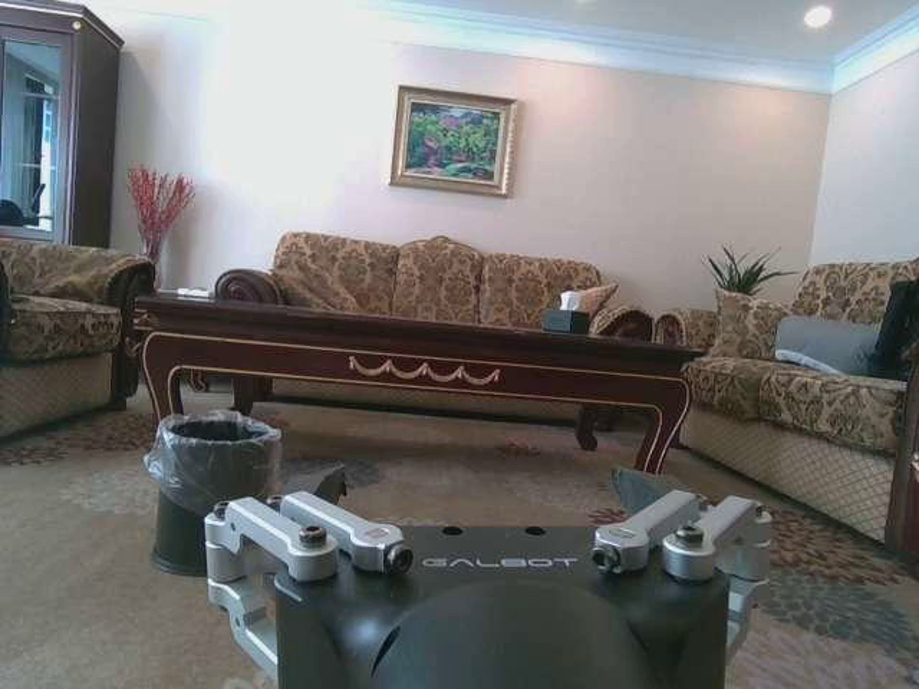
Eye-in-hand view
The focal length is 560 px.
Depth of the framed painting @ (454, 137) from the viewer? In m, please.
3.733 m
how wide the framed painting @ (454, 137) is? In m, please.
0.791 m
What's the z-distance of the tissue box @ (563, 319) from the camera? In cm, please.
203.8 cm
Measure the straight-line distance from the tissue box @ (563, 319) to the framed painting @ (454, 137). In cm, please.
217.1 cm
